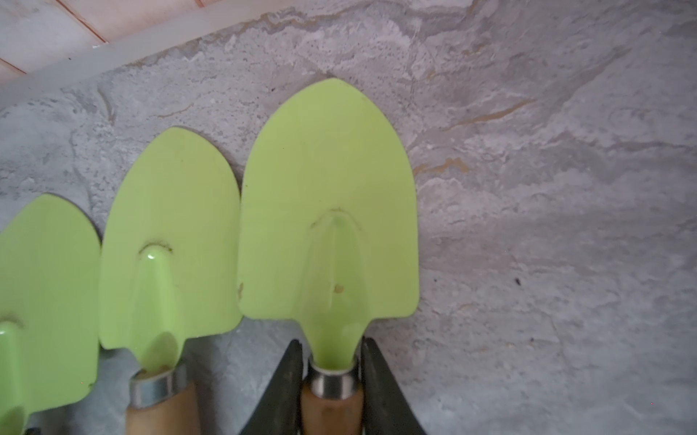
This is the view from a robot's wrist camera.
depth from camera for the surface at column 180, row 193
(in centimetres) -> about 11 cm
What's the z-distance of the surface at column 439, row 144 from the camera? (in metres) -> about 0.11 m
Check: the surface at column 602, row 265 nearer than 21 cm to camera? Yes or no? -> yes
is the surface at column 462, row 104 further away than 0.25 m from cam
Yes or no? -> no
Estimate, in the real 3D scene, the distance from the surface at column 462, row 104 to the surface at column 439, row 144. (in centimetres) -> about 2 cm
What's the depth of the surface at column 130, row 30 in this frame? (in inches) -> about 6 in
